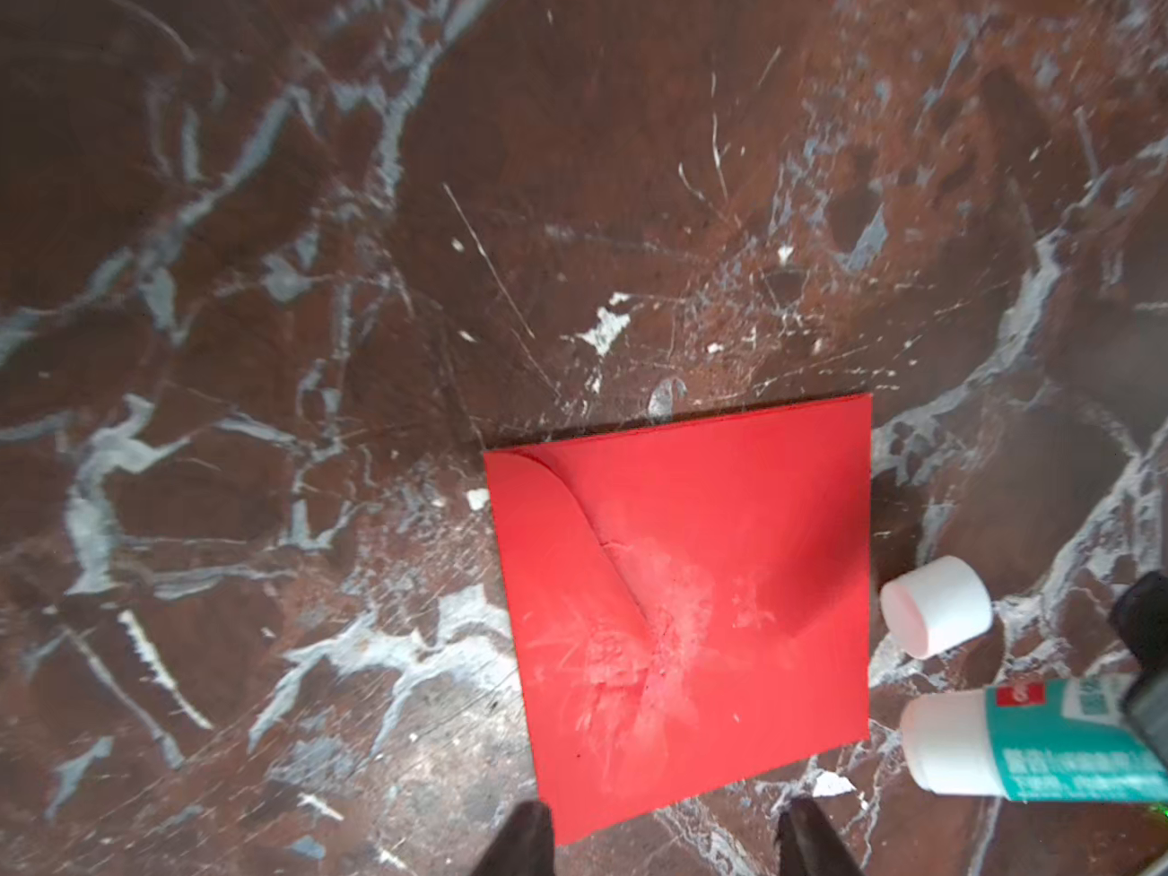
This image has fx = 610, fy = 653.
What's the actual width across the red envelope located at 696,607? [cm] 11.0
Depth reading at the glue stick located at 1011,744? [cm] 13.0
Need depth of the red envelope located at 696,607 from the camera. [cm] 17.3
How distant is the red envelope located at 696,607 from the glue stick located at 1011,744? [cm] 8.1
